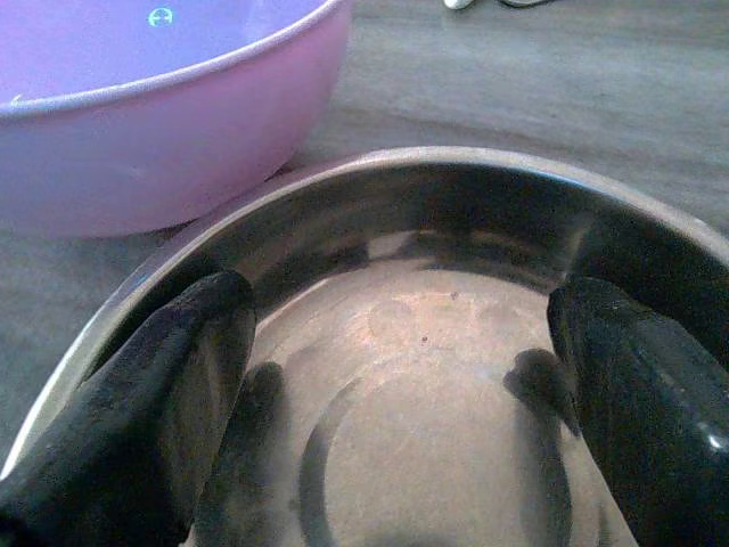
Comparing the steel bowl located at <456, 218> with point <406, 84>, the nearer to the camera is the steel bowl located at <456, 218>.
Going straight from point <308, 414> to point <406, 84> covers 0.139 m.
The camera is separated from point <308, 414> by 0.102 m.
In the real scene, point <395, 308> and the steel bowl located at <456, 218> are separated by 0.027 m, point to point.
